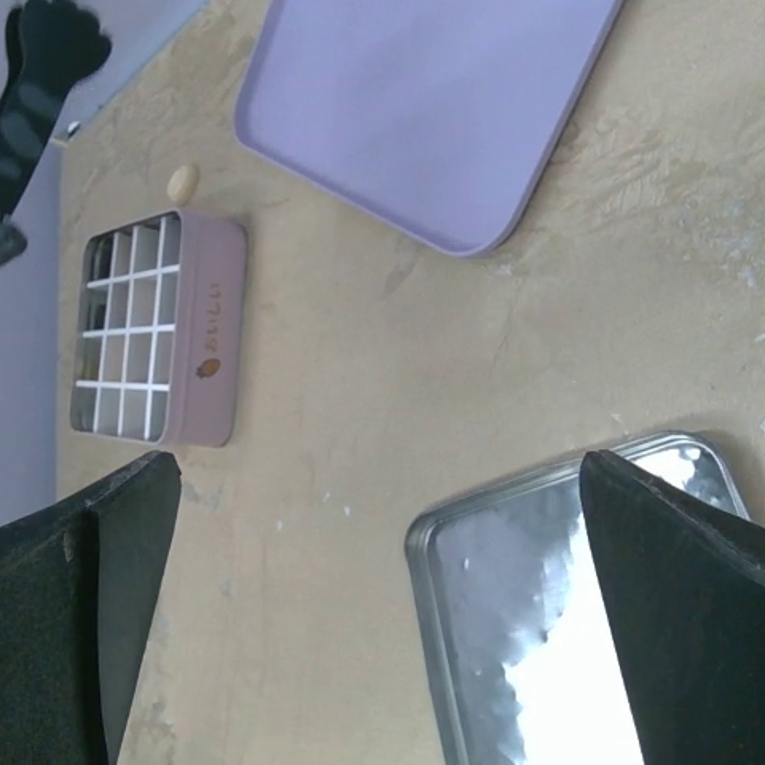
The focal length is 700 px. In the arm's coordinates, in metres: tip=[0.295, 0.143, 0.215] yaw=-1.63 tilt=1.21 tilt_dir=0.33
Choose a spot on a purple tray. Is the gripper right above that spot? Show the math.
Purple tray: at (408, 96)
Spot straight below the gripper: (726, 482)
Error right in the picture ≈ -0.168 m
Error up in the picture ≈ 0.245 m
Picture right, in the arm's axes = (cos(yaw), sin(yaw)) = (cos(-1.63), sin(-1.63)) = (-0.059, -0.998)
Picture up, in the arm's axes = (-sin(yaw), cos(yaw)) = (0.998, -0.059)
Move = error right × picture right + error up × picture up = -0.168 × (-0.059, -0.998) + 0.245 × (0.998, -0.059) = (0.254, 0.153) m
Target = tip + move = (0.295, 0.143) + (0.254, 0.153) = (0.549, 0.296) m
Distance to move = √(0.254² + 0.153²) = 0.297 m
Lined up (within 0.02 m)? 0.297 ≥ 0.02, so no
